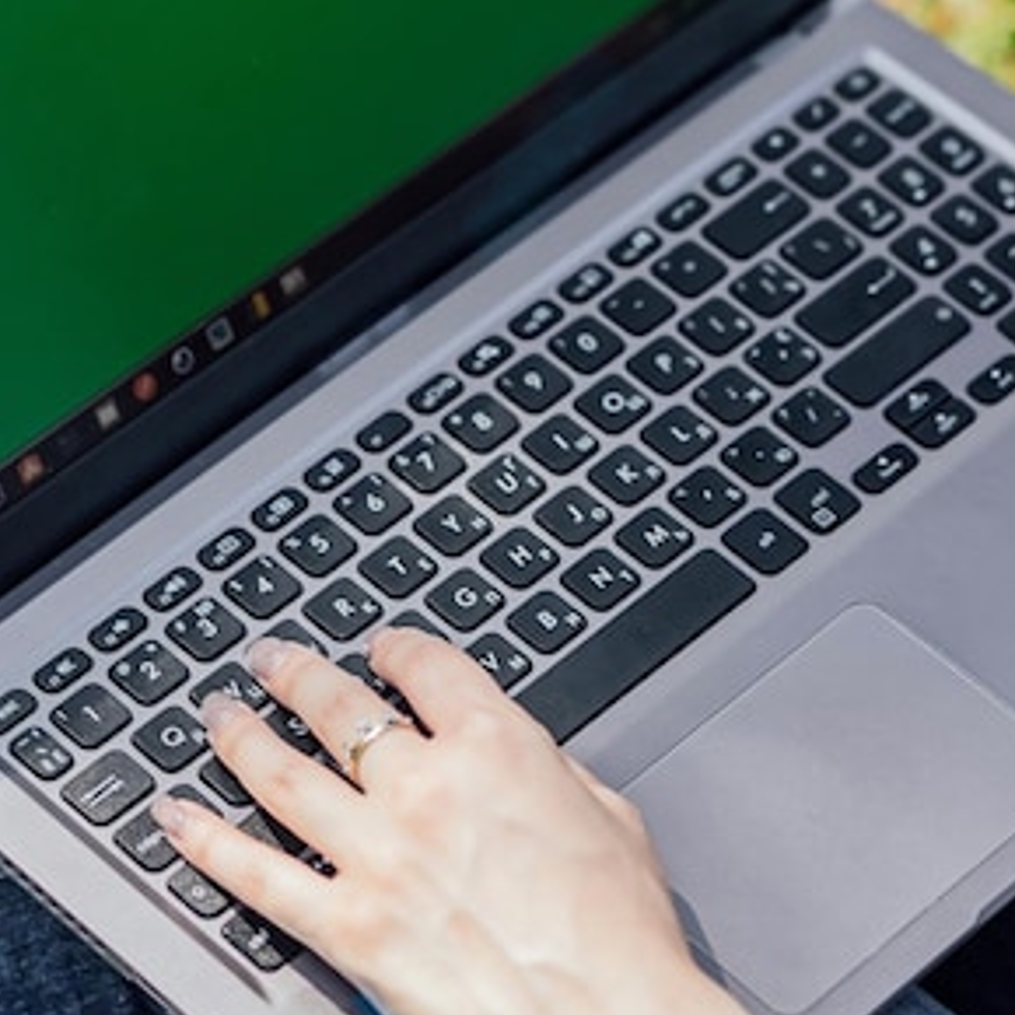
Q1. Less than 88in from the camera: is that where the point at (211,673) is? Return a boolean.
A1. True

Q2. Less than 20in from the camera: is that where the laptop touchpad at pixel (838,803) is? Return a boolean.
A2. False

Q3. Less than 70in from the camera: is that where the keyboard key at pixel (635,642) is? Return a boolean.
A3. True

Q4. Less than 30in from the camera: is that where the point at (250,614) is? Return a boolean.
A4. False

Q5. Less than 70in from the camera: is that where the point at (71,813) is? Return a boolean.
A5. True

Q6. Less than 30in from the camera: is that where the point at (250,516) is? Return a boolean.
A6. False

